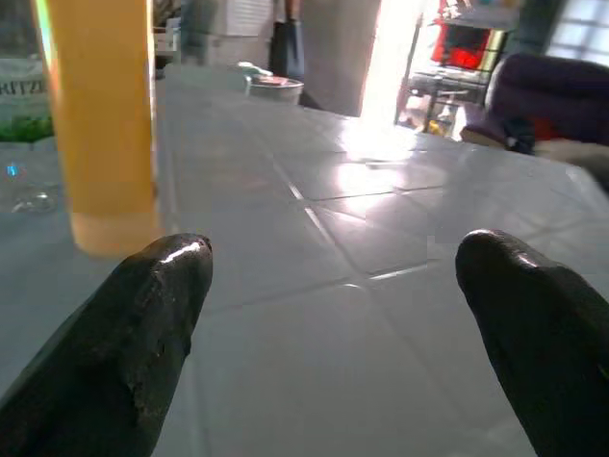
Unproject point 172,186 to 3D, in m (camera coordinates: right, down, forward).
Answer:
(-0.115, -0.037, 0.341)

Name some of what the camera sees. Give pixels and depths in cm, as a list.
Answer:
- orange bottle (101, 121): 20.4 cm

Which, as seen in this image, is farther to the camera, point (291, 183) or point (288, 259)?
point (291, 183)

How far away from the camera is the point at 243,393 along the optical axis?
0.529 ft

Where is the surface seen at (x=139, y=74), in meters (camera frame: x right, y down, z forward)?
(-0.084, -0.078, 0.198)

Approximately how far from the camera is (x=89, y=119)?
7.96 inches

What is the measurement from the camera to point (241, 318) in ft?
0.661

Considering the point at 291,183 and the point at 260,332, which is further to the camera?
the point at 291,183

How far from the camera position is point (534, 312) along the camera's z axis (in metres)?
0.073

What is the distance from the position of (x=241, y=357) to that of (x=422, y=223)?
8.49 inches

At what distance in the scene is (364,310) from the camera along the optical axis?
221mm

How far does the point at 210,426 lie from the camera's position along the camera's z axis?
0.478 ft

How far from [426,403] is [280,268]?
4.52 inches

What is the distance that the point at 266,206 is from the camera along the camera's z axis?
32.7cm

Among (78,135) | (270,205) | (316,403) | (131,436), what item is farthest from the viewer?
(270,205)

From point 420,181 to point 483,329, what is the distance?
37.1 cm

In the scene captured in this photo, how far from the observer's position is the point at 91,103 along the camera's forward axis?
19.9 centimetres
